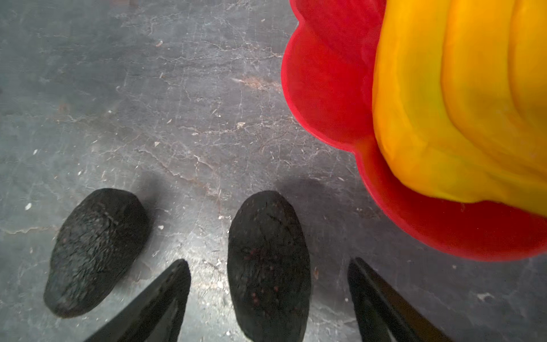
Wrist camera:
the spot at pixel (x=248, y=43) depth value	19.3 cm
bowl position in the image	(x=319, y=89)
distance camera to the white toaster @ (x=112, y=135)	no white toaster in view
